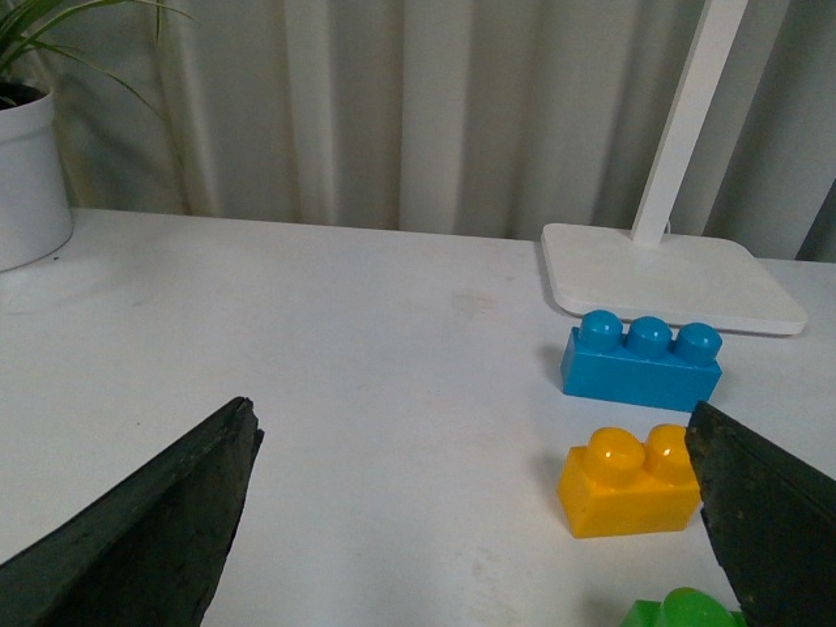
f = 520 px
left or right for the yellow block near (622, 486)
Right

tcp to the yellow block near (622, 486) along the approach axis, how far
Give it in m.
Approximately 0.102 m

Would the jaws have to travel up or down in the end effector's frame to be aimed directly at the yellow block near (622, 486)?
Down

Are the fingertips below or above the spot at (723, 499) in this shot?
Above

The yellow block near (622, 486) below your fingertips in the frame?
Yes

